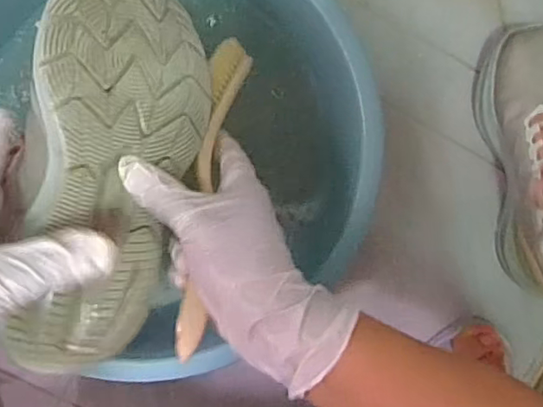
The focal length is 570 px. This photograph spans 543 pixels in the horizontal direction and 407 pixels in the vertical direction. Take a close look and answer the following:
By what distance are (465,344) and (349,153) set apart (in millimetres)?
246

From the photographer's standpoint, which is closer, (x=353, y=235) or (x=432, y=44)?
(x=353, y=235)

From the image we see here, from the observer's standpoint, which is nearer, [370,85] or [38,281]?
[38,281]

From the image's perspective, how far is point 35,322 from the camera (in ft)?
1.056

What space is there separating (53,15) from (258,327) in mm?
205

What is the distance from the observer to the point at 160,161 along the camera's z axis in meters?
0.351

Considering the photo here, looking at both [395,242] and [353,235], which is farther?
[395,242]

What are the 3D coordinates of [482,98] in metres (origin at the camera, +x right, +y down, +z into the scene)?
(0.202, -0.101, 0.527)

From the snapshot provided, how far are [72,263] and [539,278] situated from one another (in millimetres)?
410

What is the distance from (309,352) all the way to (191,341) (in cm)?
6.9

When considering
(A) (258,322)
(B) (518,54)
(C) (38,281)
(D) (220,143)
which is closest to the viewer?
(C) (38,281)

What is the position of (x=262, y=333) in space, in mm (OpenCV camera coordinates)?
(-4, 71, 320)

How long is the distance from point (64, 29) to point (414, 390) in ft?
0.899

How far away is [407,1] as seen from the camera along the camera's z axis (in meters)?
0.529

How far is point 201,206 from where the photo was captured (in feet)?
1.083

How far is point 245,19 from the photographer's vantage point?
1.513 feet

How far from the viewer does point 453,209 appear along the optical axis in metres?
0.566

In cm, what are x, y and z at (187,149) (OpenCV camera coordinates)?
(-5.2, -3.5, 36.2)

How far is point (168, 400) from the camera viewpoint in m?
0.585

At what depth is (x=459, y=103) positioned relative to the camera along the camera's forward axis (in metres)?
0.542

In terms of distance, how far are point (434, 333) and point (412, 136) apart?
7.83 inches

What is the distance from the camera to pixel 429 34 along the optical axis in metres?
0.534

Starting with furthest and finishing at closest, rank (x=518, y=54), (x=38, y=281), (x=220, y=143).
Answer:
1. (x=518, y=54)
2. (x=220, y=143)
3. (x=38, y=281)
